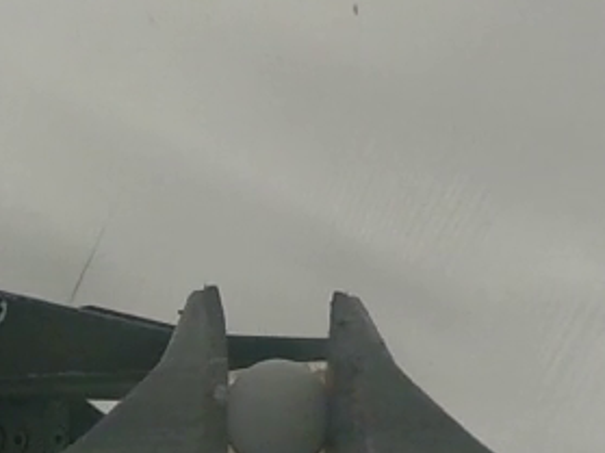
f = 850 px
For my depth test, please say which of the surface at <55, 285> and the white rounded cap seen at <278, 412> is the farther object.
surface at <55, 285>
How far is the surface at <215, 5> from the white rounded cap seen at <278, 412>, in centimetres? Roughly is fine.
41
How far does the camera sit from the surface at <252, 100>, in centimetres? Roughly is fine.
48
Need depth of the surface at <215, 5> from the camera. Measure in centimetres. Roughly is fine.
49
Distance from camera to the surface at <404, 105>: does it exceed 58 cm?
nope
